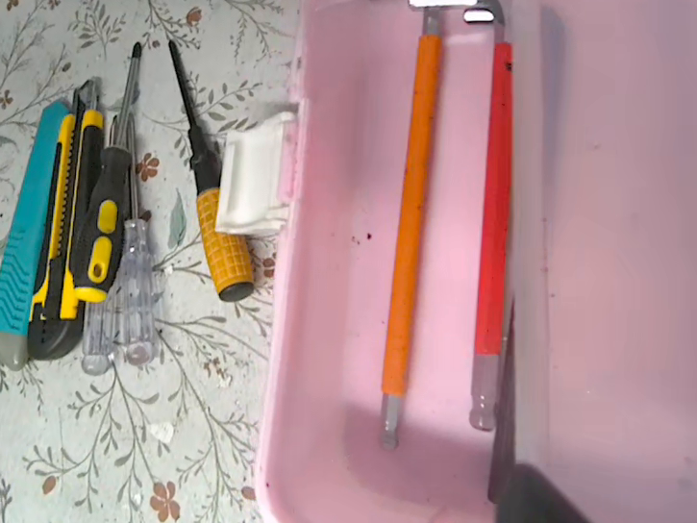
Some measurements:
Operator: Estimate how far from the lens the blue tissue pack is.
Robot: Not visible
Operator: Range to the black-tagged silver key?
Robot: No black-tagged silver key in this image
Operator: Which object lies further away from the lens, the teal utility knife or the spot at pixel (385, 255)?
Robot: The teal utility knife
